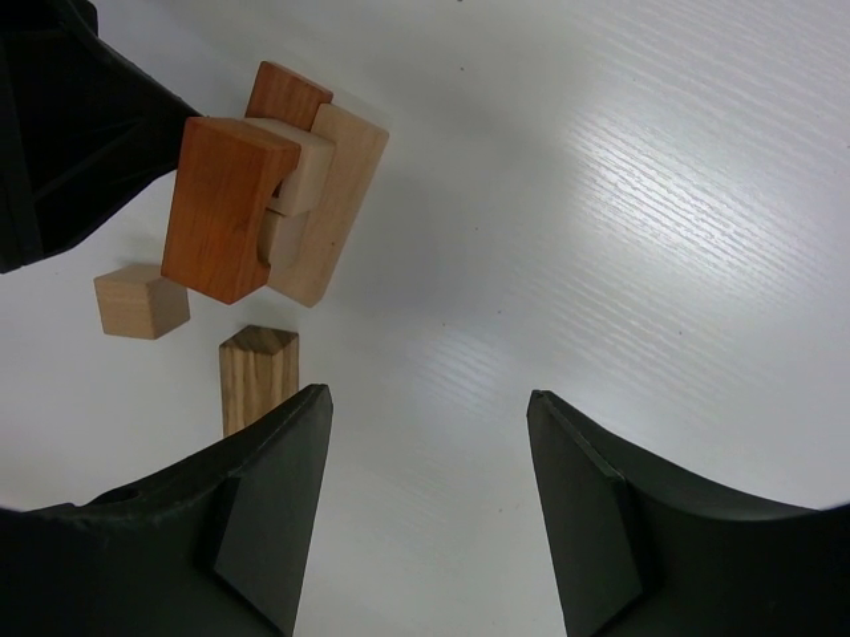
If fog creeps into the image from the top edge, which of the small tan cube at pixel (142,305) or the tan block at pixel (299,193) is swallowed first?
The tan block

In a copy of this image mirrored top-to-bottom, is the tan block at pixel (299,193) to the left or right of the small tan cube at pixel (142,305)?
Right

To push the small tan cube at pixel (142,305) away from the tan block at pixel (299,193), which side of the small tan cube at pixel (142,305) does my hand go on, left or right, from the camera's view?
Right

